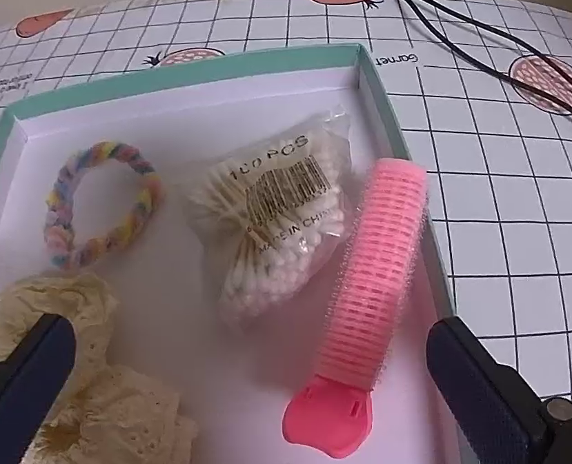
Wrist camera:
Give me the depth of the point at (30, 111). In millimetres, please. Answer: 228 millimetres
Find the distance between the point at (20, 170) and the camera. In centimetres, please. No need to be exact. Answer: 23 centimetres
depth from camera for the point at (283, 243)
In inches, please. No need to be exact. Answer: 6 inches
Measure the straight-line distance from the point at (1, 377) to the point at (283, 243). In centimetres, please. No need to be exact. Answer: 10 centimetres
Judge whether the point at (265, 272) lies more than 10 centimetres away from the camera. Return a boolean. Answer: true
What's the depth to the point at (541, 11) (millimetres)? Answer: 282 millimetres
